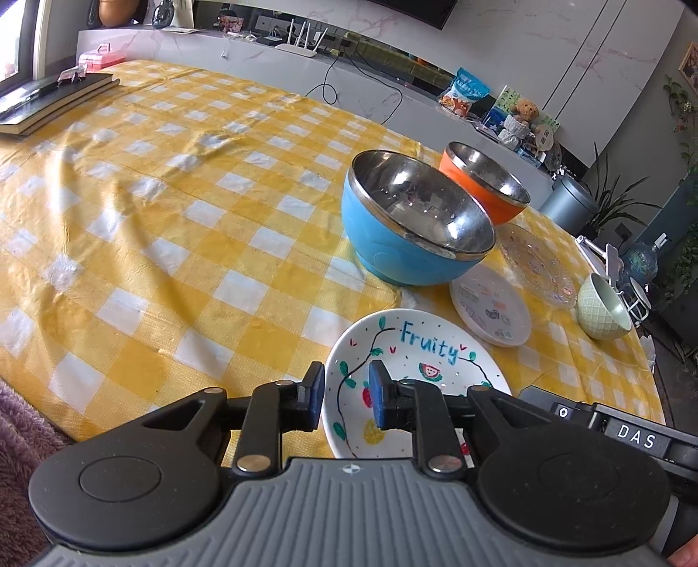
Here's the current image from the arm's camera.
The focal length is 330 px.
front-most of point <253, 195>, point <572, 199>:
point <253, 195>
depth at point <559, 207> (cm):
133.2
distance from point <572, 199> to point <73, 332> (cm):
173.7
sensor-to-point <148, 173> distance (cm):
24.7
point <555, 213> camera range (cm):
136.4
